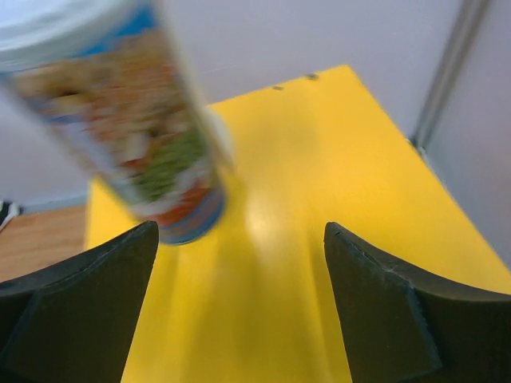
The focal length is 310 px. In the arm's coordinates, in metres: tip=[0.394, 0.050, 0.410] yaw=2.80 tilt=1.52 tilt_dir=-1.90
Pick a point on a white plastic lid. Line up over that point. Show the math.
White plastic lid: pixel (41, 31)
Spot straight below the gripper: (254, 268)
Gap right in the image ≈ -0.042 m
Gap up in the image ≈ 0.017 m
Image right, in the arm's axes = (cos(yaw), sin(yaw)) = (cos(2.80), sin(2.80)) = (-0.942, 0.335)
Image up, in the arm's axes = (-sin(yaw), cos(yaw)) = (-0.335, -0.942)
Move = gap right · image right + gap up · image up = -0.042 · (-0.942, 0.335) + 0.017 · (-0.335, -0.942) = (0.034, -0.030) m
New position = tip + move = (0.394, 0.050) + (0.034, -0.030) = (0.428, 0.020) m
Length of the move = √(0.034² + (-0.030)²) = 0.045 m
Lined up before the move (within 0.02 m)? 0.045 ≥ 0.02, so no
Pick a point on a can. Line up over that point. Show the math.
Can: pixel (94, 65)
Spot straight below the gripper: (254, 268)
Gap right in the image ≈ -0.035 m
Gap up in the image ≈ 0.020 m
Image right, in the arm's axes = (cos(yaw), sin(yaw)) = (cos(2.80), sin(2.80)) = (-0.942, 0.335)
Image up, in the arm's axes = (-sin(yaw), cos(yaw)) = (-0.335, -0.942)
Move = gap right · image right + gap up · image up = -0.035 · (-0.942, 0.335) + 0.020 · (-0.335, -0.942) = (0.026, -0.031) m
New position = tip + move = (0.394, 0.050) + (0.026, -0.031) = (0.420, 0.019) m
Length of the move = √(0.026² + (-0.031)²) = 0.040 m
Lined up before the move (within 0.02 m)? 0.040 ≥ 0.02, so no
